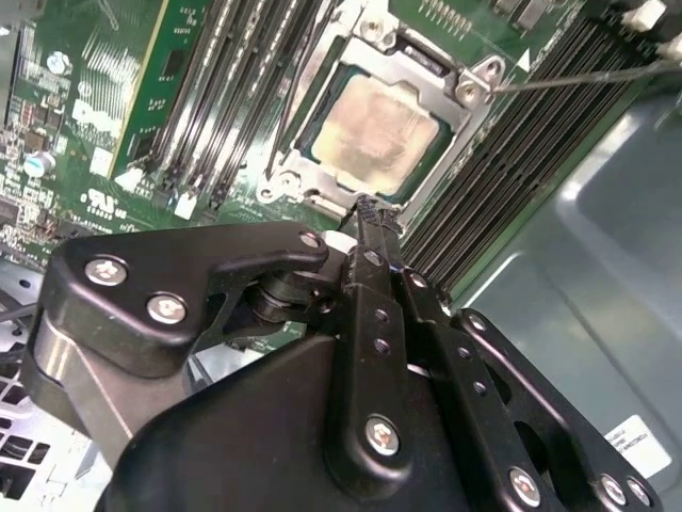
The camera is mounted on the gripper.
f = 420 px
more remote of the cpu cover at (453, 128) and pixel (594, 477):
The cpu cover at (453, 128).
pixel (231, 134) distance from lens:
177 millimeters.
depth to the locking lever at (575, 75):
170 millimeters.
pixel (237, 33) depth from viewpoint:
156 millimeters.
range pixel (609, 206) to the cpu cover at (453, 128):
73 millimeters.
